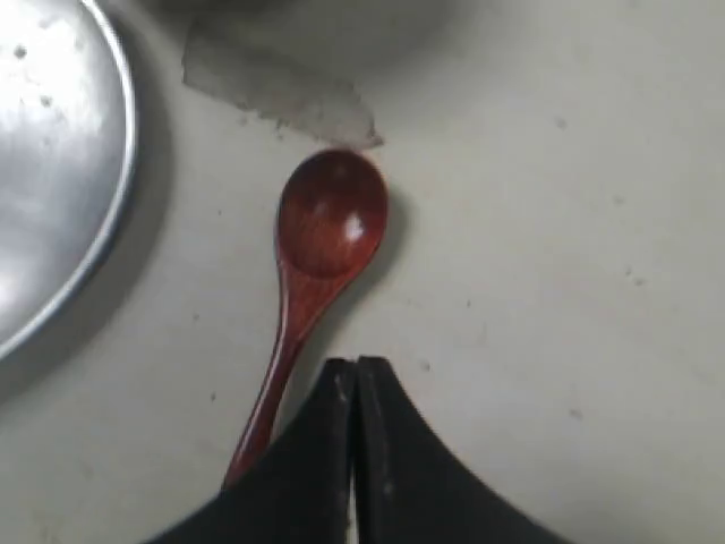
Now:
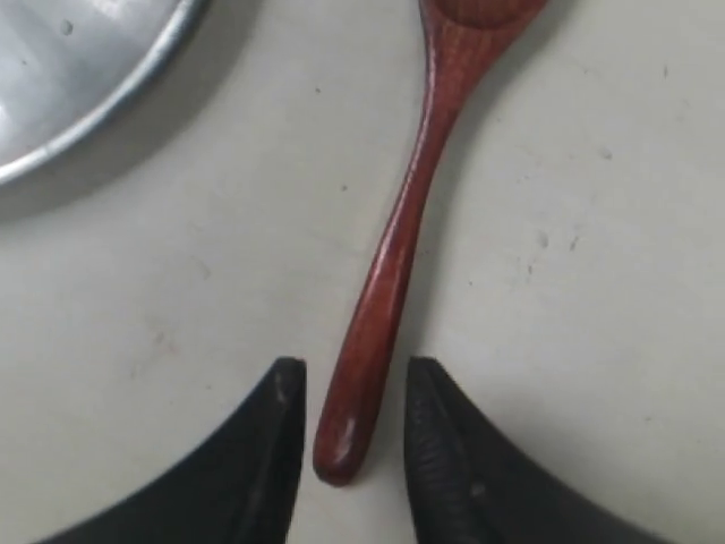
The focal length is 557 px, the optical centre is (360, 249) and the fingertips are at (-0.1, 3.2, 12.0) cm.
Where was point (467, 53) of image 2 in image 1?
[312, 294]
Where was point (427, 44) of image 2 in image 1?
[281, 287]
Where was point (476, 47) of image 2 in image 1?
[318, 289]
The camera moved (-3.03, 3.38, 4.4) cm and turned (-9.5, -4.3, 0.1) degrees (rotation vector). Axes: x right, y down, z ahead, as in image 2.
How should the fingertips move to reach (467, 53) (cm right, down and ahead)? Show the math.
Same point in image 1: (312, 294)
Lens distortion: small
Corrected for the turn = (312, 294) rotated by (9.5, 4.3, -0.1) degrees = (354, 201)
Parallax in y = 201 - 53 = 148 px
Pixels from centre = 201 - 249 = -48 px
Depth = (focal length * move down - pixels from centre * move ahead) / parallax = (557 * 3.38 - (-48) * 4.4) / 148 = (1882.66 - (-211.2)) / 148 = 2093.86 / 148 = 14.1 cm
Right of the camera = (x - centre x) * depth / focal length = (467 - 360) * 14.1 / 557 = 2.7 cm
Down from the camera = (y - centre y) * depth / focal length = (53 - 249) * 14.1 / 557 = -5.0 cm
From the fingertips = (right, down, depth) - fingertips = (2.7, -5.0, 14.1) - (-0.1, 3.2, 12.0) = (2.8, -8.2, 2.1) cm
Is that point where the fingertips would close? no
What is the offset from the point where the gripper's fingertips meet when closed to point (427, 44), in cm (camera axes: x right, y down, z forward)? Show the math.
Same point in image 1: (281, 287)
Lens distortion: small
Corrected for the turn = (281, 287) rotated by (9.5, 4.3, -0.1) degrees = (323, 195)
Parallax in y = 195 - 44 = 151 px
Pixels from centre = 195 - 249 = -54 px
Depth = (focal length * move down - pixels from centre * move ahead) / parallax = (557 * 3.38 - (-54) * 4.4) / 151 = (1882.66 - (-237.6)) / 151 = 2120.26 / 151 = 14.0 cm
Right of the camera = (x - centre x) * depth / focal length = (427 - 360) * 14.0 / 557 = 1.7 cm
Down from the camera = (y - centre y) * depth / focal length = (44 - 249) * 14.0 / 557 = -5.2 cm
From the fingertips = (right, down, depth) - fingertips = (1.7, -5.2, 14.0) - (-0.1, 3.2, 12.0) = (1.8, -8.4, 2.0) cm
Is that point where the fingertips would close? no
